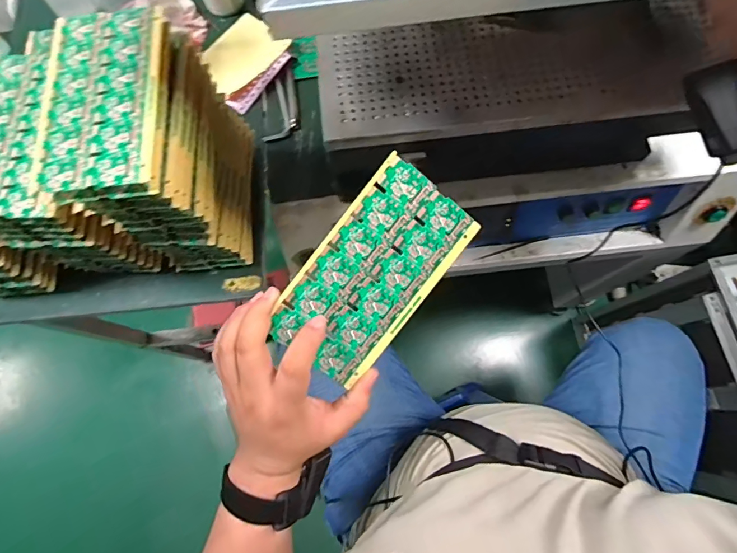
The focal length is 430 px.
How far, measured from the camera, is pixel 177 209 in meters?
0.378

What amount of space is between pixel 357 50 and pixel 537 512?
1.467 ft

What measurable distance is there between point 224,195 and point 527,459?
1.374ft

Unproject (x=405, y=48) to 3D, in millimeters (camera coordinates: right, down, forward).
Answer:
(38, -231, 430)

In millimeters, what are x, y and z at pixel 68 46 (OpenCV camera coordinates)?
(-261, -200, 370)

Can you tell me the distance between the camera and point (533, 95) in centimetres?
41.1

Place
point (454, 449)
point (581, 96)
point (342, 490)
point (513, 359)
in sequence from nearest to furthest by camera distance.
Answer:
point (581, 96) → point (454, 449) → point (342, 490) → point (513, 359)

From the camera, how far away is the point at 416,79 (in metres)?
0.420

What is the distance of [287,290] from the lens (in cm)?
33.8

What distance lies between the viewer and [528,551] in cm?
28.5

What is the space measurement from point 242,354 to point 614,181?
0.540m

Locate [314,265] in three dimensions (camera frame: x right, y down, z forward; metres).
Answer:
(-0.043, -0.009, 0.339)

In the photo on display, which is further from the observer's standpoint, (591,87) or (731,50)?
(591,87)

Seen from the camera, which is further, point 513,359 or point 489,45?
point 513,359

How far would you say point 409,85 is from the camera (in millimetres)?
419

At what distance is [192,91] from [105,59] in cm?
7.3

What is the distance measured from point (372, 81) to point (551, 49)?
179 millimetres

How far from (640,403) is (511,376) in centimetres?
67.1

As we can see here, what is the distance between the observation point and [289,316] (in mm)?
344

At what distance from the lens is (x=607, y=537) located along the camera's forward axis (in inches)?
11.37

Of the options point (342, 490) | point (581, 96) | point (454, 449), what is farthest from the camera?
point (342, 490)

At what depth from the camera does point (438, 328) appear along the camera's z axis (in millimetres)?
1320

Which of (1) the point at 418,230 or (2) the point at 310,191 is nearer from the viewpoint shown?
(1) the point at 418,230
